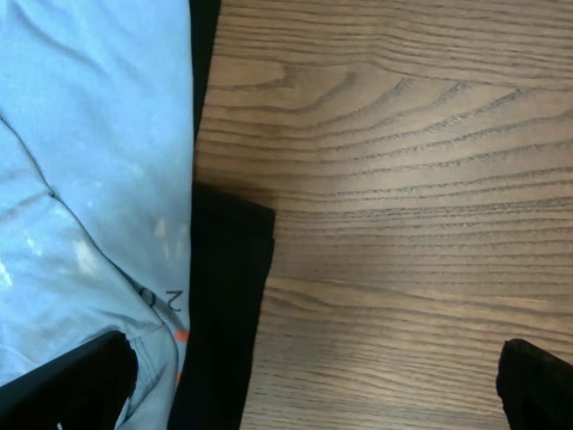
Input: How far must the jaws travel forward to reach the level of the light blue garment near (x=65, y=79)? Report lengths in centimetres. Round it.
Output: 15 centimetres
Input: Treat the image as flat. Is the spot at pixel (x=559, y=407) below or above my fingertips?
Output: below
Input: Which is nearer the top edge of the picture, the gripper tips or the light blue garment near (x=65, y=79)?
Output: the light blue garment near (x=65, y=79)
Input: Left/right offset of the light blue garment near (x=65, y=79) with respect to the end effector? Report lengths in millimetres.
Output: left by 136 millimetres
